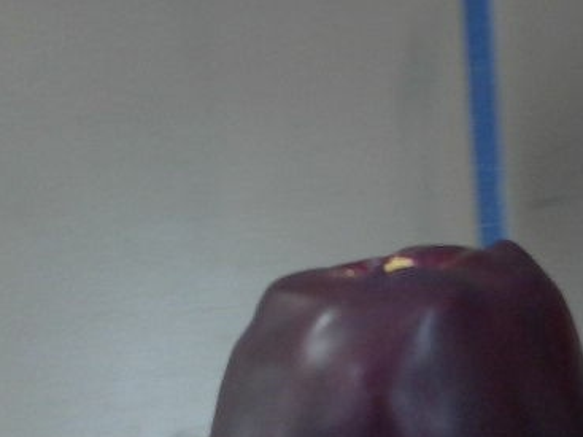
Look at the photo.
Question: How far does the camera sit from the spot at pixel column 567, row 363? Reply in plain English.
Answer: The spot at pixel column 567, row 363 appears at a camera distance of 12.5 cm.

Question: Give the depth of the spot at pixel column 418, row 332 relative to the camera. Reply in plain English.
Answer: The picture puts the spot at pixel column 418, row 332 at a depth of 11.5 cm.

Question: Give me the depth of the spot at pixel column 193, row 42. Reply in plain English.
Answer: From the lens, the spot at pixel column 193, row 42 is about 27.4 cm away.

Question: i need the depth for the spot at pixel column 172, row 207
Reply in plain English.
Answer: The camera's distance to the spot at pixel column 172, row 207 comes out to 28.5 cm.

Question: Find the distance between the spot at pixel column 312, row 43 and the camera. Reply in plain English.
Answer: The spot at pixel column 312, row 43 lies at roughly 26.4 cm from the camera.

